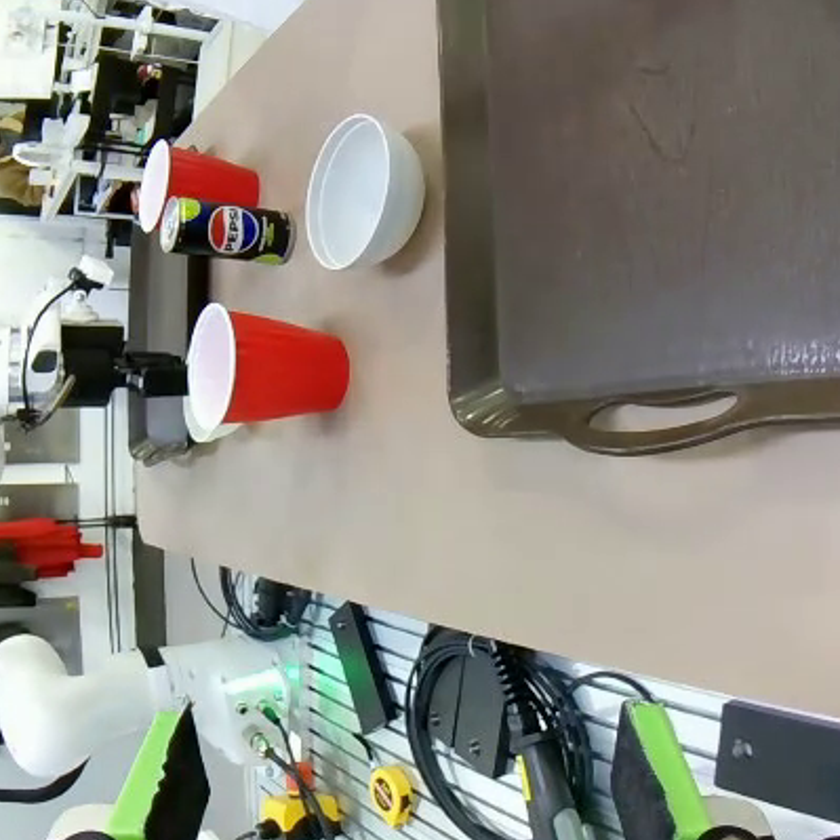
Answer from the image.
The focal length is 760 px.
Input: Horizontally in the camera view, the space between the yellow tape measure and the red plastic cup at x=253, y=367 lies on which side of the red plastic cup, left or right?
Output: right
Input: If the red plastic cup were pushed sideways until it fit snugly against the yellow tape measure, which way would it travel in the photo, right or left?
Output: right
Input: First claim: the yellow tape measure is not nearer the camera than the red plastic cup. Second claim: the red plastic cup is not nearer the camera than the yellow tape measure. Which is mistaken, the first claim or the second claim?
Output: the second claim
